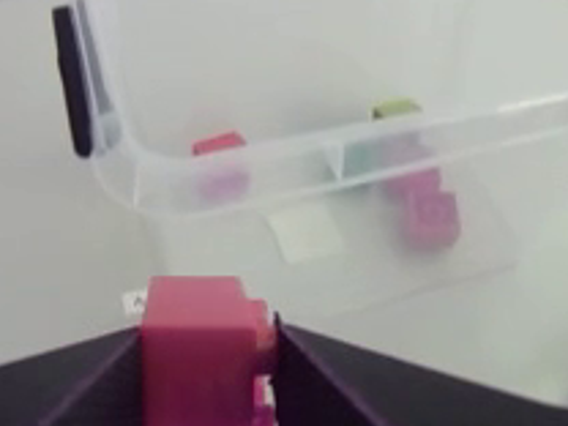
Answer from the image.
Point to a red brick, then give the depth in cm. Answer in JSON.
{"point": [197, 400], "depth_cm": 11}
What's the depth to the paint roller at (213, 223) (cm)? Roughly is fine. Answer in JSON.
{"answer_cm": null}
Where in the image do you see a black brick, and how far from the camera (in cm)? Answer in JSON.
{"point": null, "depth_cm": null}
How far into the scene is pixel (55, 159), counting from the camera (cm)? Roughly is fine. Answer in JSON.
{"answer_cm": 41}
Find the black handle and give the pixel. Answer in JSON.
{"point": [77, 75]}
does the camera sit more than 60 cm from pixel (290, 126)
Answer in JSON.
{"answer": false}
